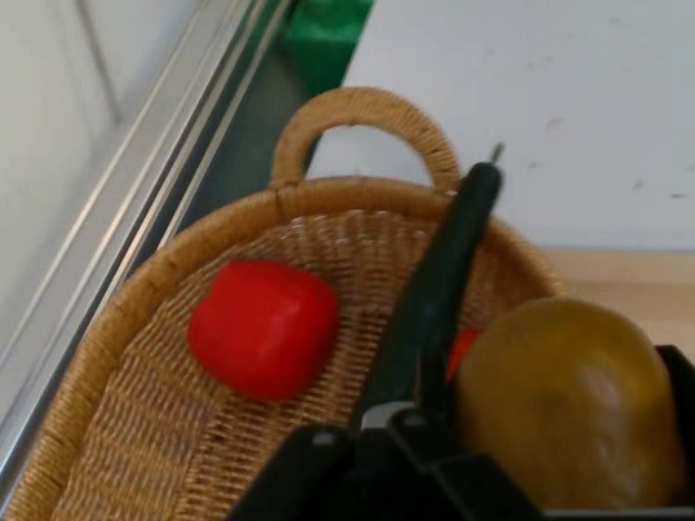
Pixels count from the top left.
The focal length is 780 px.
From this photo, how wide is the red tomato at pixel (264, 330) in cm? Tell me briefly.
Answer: The red tomato at pixel (264, 330) is roughly 7.4 centimeters across.
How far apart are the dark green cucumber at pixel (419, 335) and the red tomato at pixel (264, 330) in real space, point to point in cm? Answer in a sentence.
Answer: distance from the dark green cucumber at pixel (419, 335) to the red tomato at pixel (264, 330) is roughly 8.2 centimeters
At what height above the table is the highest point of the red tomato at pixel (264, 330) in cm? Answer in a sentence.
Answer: Measured up from the table, the highest point of the red tomato at pixel (264, 330) is at 10.3 centimeters.
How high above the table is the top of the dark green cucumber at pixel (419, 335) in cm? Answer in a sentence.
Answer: Measured up from the table, the highest point of the dark green cucumber at pixel (419, 335) is at 12.2 centimeters.
